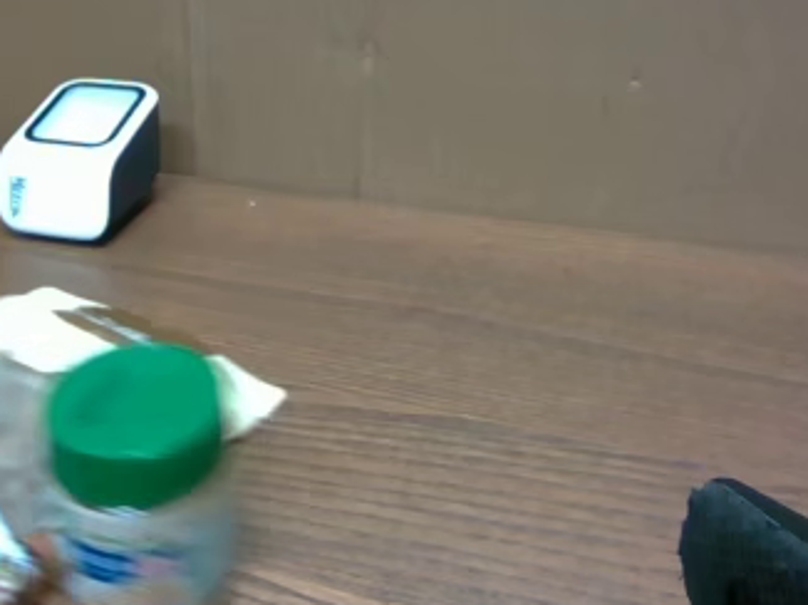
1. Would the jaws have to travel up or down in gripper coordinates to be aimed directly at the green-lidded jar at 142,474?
down
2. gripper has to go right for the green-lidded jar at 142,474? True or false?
false
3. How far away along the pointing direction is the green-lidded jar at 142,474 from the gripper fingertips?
roughly 0.129 meters
